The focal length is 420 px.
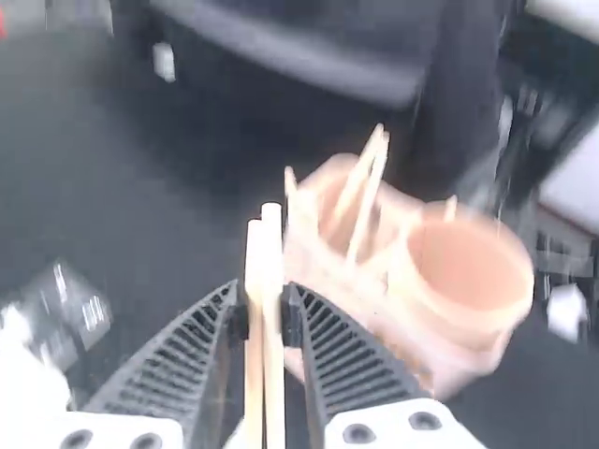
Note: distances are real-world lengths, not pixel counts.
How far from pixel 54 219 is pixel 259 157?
0.688 feet

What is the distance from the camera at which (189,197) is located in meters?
0.424

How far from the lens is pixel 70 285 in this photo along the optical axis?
350 mm

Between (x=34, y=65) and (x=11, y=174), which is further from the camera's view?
(x=34, y=65)

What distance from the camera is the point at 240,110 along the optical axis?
51.4 cm

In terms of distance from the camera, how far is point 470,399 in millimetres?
372

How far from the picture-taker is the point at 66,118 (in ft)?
1.468

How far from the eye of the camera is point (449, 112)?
0.447 metres

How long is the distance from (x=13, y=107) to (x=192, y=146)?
0.186m

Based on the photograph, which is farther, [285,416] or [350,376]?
[285,416]

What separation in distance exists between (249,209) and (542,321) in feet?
1.060

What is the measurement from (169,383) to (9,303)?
12.73 inches

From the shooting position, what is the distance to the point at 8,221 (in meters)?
0.368

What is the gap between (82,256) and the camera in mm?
365

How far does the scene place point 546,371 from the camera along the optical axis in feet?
1.328

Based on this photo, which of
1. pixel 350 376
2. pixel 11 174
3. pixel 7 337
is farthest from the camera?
pixel 11 174

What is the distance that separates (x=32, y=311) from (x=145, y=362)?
1.007ft

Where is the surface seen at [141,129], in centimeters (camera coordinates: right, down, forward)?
(-18.3, -10.4, 46.1)

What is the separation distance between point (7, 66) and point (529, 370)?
2.085 ft

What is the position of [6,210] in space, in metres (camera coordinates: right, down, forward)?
(-0.268, -0.012, 0.372)

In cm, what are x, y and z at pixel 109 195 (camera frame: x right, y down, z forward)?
(-19.2, -2.8, 40.4)

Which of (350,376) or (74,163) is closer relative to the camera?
(350,376)

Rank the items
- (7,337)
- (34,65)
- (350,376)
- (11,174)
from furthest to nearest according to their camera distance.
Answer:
(34,65) → (11,174) → (7,337) → (350,376)
